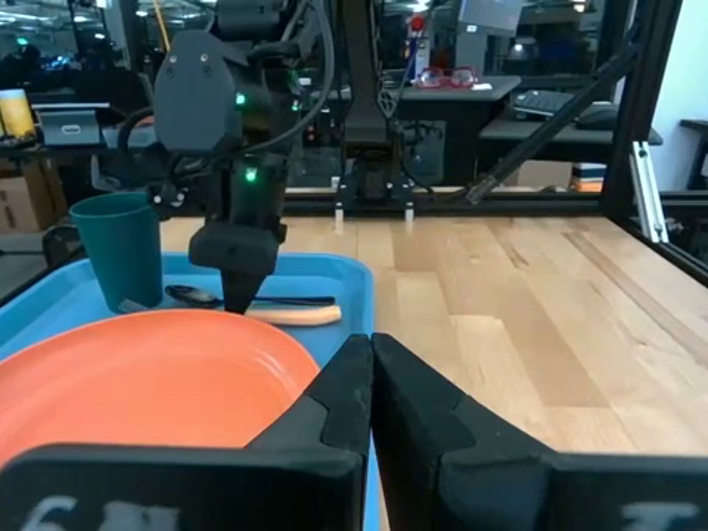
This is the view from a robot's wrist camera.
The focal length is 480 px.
Q: What's the z-distance of the tray floor at (337, 295) from the camera? A rough figure will do.
A: About 20 in.
Q: What's the distance from my viewpoint to the spot at (565, 286)? A rough figure will do.
A: About 22 in.
Q: What's the camera's distance to the spot at (132, 55)? A rough figure will do.
A: About 121 in.
